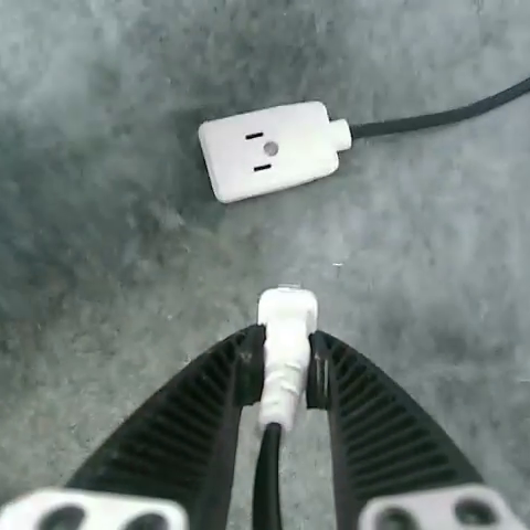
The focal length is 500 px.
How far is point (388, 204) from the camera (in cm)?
21.5
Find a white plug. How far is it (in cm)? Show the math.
Position in the image: (277, 148)
Edges: (207, 164), (349, 130)
Size in pixels = √((349 - 207)² + (164 - 130)²) = 146 px
Actual size ≈ 5.7 cm
Depth = focal length × actual size / size in pixels = 500 × 5.7 / 146 = 19.5 cm
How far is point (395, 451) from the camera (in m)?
0.091
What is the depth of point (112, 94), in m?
0.196
